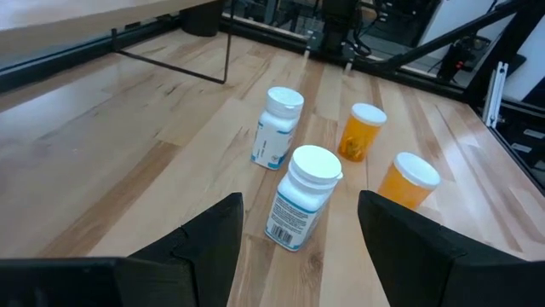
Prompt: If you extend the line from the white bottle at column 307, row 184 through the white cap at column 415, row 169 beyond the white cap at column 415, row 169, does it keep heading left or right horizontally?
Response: right

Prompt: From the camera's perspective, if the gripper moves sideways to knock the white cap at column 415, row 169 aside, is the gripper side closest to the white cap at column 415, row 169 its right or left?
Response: right

